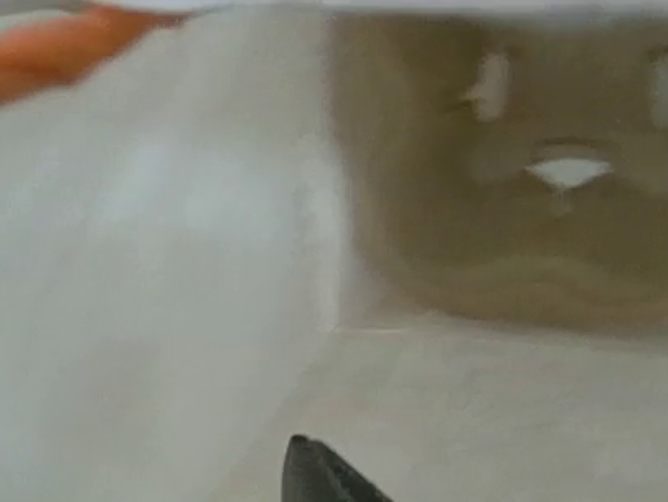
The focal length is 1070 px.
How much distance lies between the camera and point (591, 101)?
33.7 cm

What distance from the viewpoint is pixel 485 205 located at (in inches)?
13.82

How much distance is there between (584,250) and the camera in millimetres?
346

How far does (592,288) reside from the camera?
345mm

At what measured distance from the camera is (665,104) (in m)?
0.330

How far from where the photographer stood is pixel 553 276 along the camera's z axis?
0.347 meters

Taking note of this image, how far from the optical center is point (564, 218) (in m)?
0.346

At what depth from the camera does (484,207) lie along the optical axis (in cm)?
35.1
